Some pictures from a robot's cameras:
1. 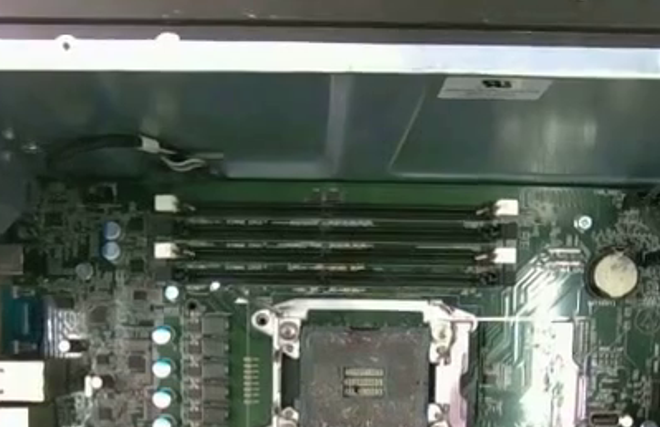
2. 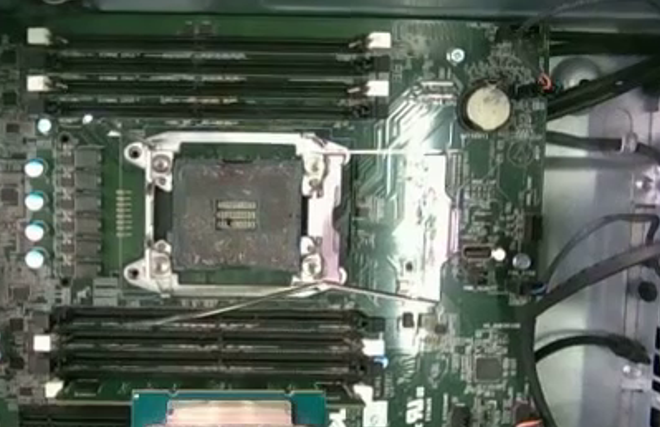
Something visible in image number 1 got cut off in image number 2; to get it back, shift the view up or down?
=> up
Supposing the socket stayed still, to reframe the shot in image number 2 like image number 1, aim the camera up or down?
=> up
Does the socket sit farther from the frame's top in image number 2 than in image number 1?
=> no
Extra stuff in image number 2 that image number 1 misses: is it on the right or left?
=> right
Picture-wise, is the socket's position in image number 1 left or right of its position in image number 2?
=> right
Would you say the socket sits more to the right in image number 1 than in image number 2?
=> yes
